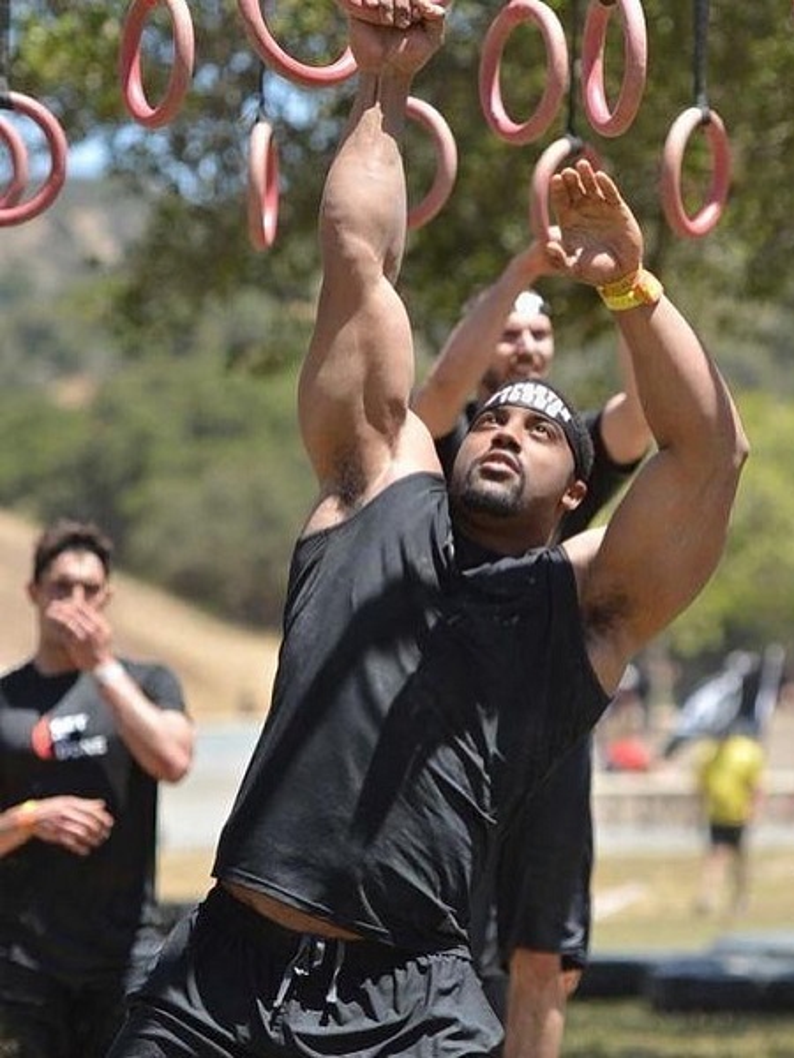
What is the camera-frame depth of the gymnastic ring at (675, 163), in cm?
1165.9
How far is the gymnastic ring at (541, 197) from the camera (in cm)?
1220.2
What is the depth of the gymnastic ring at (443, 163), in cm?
1229.2
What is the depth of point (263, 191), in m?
11.736
